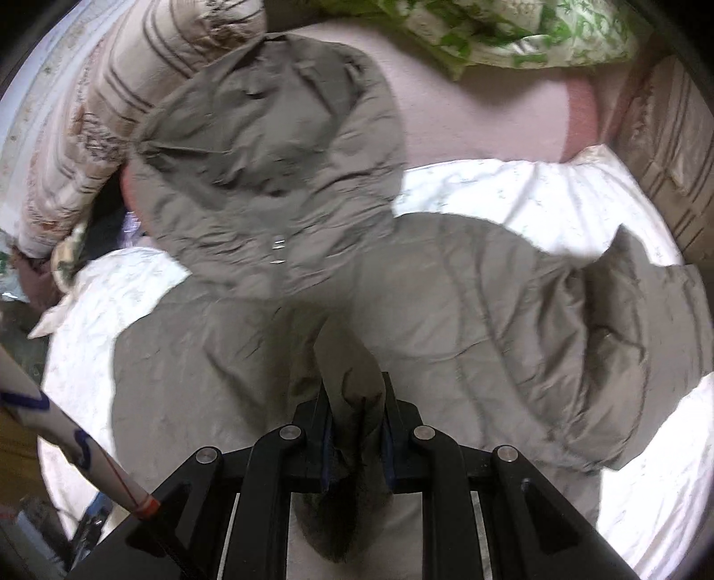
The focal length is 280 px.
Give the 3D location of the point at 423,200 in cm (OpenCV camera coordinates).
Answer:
(8.0, -12.1, 28.5)

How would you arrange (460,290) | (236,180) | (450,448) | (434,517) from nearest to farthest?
(434,517) < (450,448) < (460,290) < (236,180)

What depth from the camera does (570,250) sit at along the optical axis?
0.701ft

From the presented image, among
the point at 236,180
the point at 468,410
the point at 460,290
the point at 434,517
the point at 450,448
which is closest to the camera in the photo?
the point at 434,517

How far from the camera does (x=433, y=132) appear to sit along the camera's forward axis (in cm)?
26.7

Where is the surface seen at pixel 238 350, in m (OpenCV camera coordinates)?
(-0.106, 0.040, 0.236)

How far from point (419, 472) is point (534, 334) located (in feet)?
0.54

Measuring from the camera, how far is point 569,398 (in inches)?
5.39

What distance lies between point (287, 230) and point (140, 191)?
0.551ft

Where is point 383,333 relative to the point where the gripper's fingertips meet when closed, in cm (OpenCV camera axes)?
(2.3, -1.6, 8.3)

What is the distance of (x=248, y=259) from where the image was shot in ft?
0.83

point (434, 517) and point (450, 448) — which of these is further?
point (450, 448)

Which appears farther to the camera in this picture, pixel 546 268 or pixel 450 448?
pixel 546 268

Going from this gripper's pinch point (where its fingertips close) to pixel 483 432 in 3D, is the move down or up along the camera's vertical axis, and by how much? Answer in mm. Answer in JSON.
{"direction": "down", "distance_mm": 54}

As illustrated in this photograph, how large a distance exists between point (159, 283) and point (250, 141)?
10.14 inches

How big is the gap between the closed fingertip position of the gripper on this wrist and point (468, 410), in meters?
0.10

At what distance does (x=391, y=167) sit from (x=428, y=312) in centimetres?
13.2

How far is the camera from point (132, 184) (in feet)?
0.63

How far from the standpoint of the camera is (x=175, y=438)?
0.21 m

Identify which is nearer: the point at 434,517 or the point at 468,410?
the point at 434,517

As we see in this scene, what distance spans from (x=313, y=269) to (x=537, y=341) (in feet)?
0.65

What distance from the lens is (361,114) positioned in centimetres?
18.7

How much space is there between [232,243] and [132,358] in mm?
179

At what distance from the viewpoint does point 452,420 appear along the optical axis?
0.17 metres

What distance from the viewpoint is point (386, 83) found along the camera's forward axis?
17.6 centimetres

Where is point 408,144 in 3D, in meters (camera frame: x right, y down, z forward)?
(0.066, -0.194, 0.282)

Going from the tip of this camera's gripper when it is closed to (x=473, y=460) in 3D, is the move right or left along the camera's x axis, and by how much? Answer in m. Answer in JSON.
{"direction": "right", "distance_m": 0.034}
